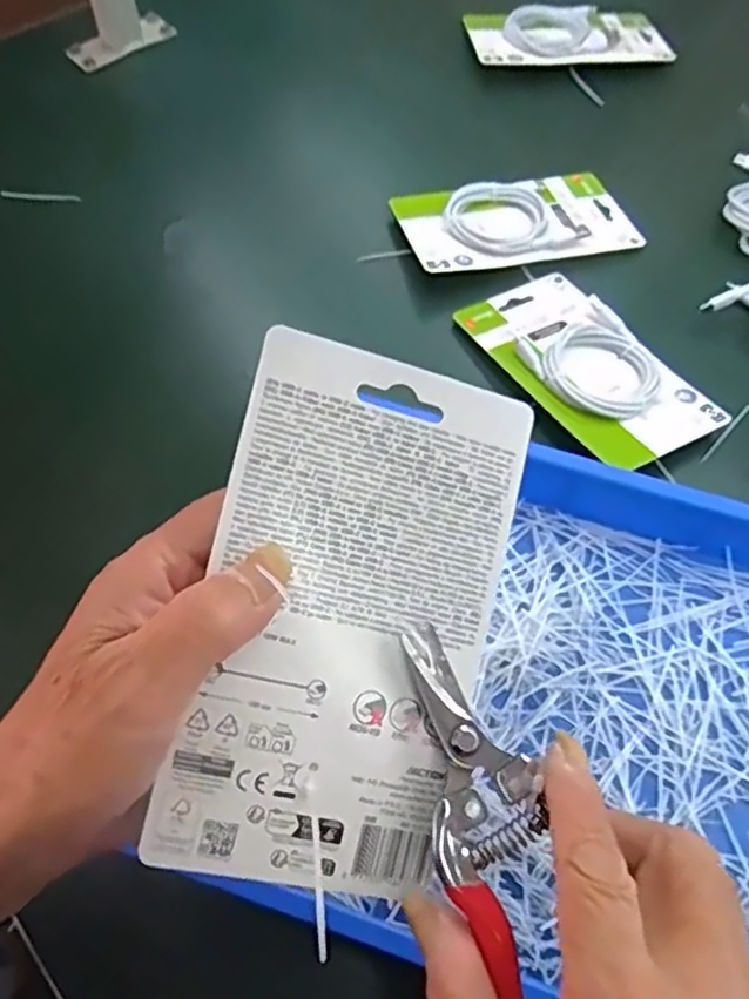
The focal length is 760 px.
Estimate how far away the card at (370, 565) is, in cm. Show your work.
Edge pixels: (406, 363), (278, 883)
Real size ≈ 18.1 cm
Apparent size = √((406 − 278)² + (883 − 363)²) = 536 px
Distance from the camera = focal length × real size ÷ apparent size = 760 × 18.1 ÷ 536 = 25.7 cm
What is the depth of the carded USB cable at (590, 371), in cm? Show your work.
Edge pixels: (453, 316), (729, 421)
Real size ≈ 20.0 cm
Apparent size = √((729 − 453)² + (421 − 316)²) = 295 px
Distance from the camera = focal length × real size ÷ apparent size = 760 × 20.0 ÷ 295 = 51.5 cm
